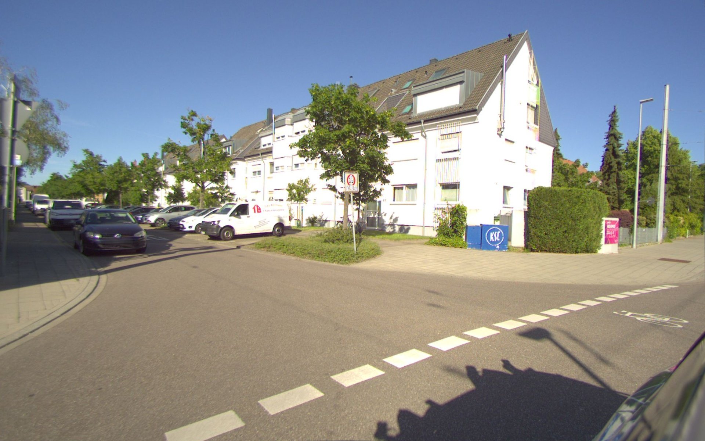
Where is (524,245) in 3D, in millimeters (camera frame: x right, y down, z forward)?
(7736, 1225, 15979)

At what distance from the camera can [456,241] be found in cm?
1579

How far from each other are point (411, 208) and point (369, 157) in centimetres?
946

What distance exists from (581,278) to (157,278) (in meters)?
10.6

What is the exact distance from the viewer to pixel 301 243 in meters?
13.3

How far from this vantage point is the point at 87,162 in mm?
67055

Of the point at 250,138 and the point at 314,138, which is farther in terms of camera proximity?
the point at 250,138

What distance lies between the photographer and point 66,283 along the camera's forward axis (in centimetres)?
717

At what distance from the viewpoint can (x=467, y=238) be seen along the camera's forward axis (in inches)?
629

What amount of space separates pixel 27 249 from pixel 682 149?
2507 inches

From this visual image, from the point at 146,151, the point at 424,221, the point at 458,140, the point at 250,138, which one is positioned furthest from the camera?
the point at 250,138

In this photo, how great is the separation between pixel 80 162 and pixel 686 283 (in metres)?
83.0

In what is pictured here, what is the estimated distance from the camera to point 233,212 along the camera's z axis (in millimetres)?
18532

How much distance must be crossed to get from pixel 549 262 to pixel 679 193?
139ft

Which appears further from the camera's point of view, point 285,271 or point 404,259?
point 404,259

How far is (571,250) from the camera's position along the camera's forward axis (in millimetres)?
15533

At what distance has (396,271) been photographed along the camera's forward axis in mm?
10264

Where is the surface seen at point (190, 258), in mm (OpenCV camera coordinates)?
(-4719, 1213, 10927)

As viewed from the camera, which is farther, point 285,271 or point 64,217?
point 64,217

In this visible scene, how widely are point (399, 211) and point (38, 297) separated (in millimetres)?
19916

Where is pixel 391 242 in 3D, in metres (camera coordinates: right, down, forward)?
(2.01, 1.15, 16.69)

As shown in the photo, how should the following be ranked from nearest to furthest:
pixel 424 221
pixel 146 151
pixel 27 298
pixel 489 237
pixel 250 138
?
pixel 27 298 < pixel 489 237 < pixel 424 221 < pixel 146 151 < pixel 250 138

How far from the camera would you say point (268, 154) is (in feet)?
119
